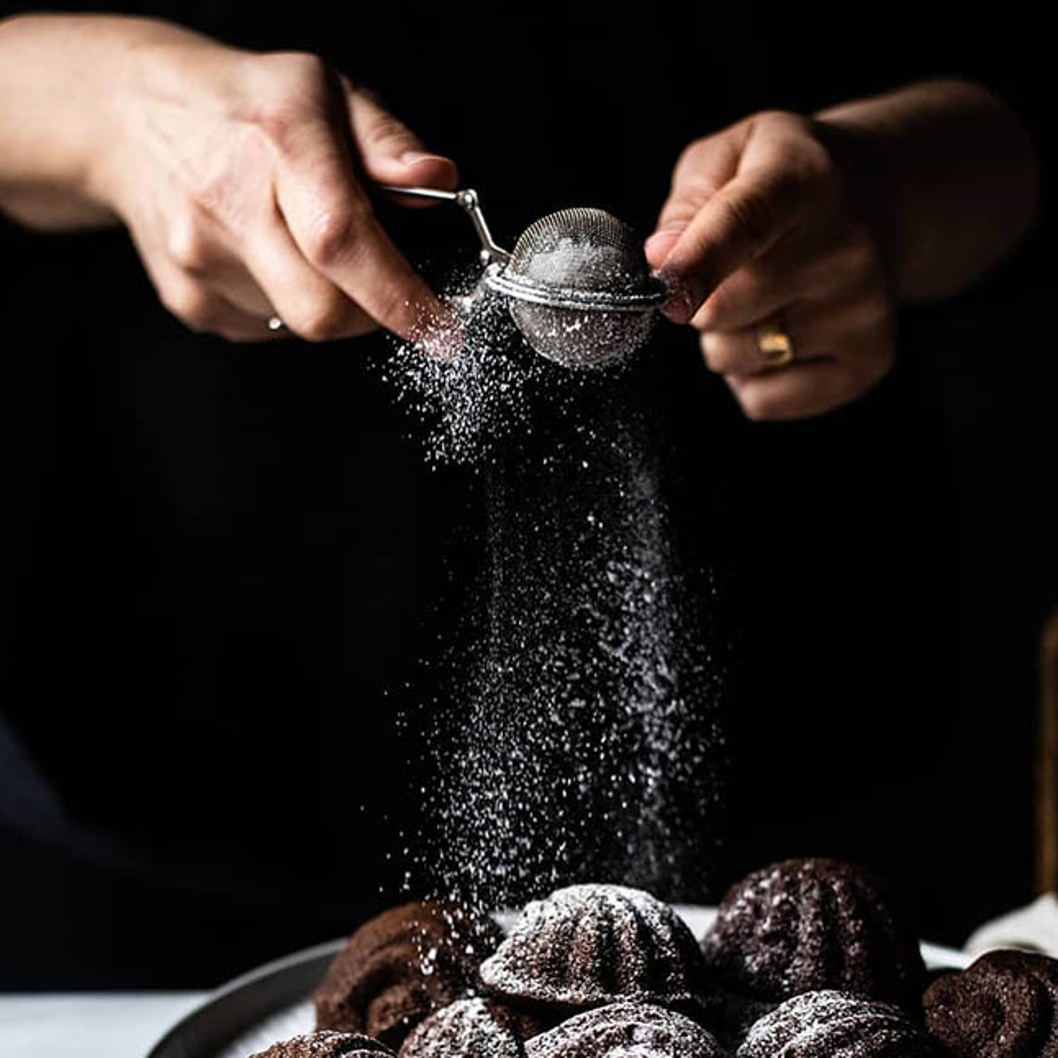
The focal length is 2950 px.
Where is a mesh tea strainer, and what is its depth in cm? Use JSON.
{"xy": [569, 282], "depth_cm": 93.7}
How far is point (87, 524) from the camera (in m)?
1.281
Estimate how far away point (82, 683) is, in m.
1.288
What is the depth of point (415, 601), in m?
1.247
